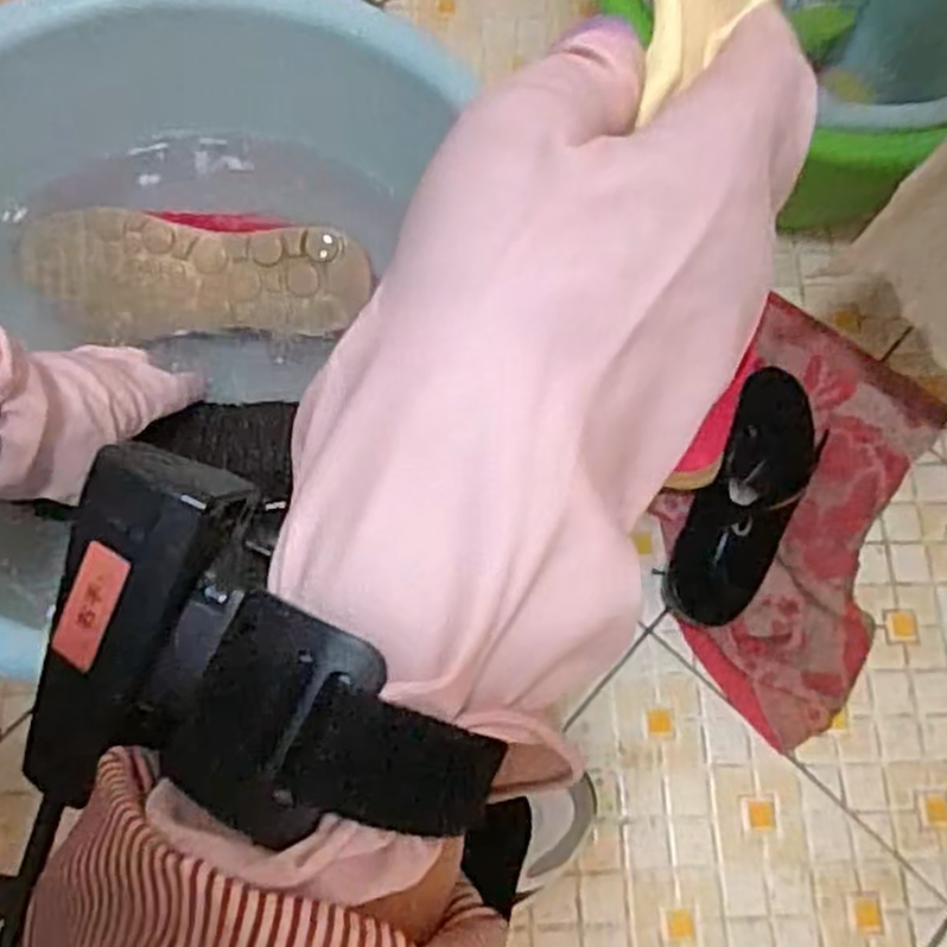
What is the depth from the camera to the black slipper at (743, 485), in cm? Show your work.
Edge pixels: (797, 379), (686, 622)
Physical span across the view: about 21.1 cm
Apparent span = sqrt((797 - 686)^2 + (622 - 379)^2) = 267 px
Focal length: about 940 px
Distance from the camera = focal length * physical span / apparent span = 940 * 21.1 / 267 = 74.3 cm
